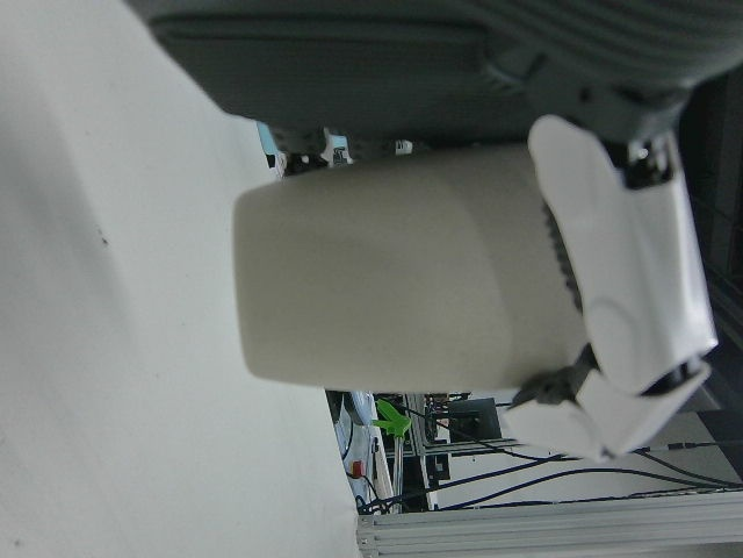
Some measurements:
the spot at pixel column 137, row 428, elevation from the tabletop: 0.0 in
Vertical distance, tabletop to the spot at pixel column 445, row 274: 7.1 in
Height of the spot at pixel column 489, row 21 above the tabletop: 7.6 in
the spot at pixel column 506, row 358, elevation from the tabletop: 7.6 in
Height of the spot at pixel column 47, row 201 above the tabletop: 0.0 in
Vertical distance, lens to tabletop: 7.2 in
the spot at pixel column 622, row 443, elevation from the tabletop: 8.5 in
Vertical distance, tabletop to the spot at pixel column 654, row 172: 8.4 in
